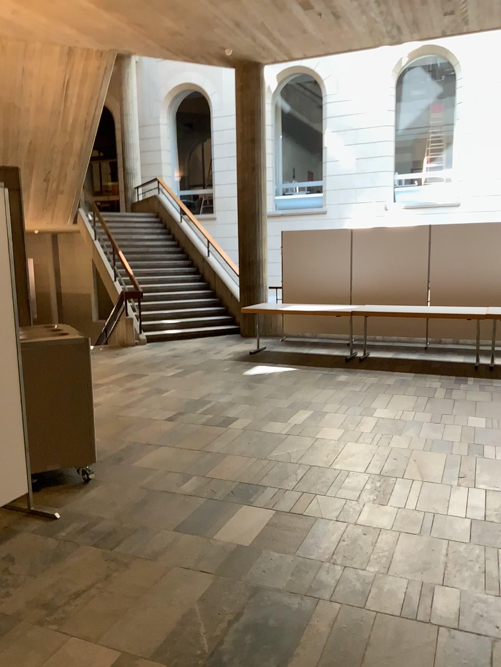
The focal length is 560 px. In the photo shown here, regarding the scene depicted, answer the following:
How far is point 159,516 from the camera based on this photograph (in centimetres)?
330

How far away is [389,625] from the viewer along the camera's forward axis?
2.29 m

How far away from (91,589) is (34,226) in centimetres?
334

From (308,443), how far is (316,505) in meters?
1.10

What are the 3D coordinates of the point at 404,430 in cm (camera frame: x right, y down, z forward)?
(131, 87, 468)

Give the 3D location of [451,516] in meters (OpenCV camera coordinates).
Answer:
(1.17, 1.10, 3.21)

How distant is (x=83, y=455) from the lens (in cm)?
389

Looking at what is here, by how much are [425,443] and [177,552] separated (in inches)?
91.5

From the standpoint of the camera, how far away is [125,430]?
16.1 ft

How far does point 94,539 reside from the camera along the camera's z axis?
304 cm

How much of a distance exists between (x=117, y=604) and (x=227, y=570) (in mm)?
535

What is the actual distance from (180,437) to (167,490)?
40.4 inches

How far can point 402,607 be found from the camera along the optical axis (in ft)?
7.89

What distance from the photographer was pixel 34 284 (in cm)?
499

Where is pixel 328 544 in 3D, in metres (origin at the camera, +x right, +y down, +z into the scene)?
(0.42, 1.15, 2.94)

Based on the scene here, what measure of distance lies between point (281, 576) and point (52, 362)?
1.99 meters

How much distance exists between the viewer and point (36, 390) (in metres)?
3.51

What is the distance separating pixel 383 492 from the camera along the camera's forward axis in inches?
140
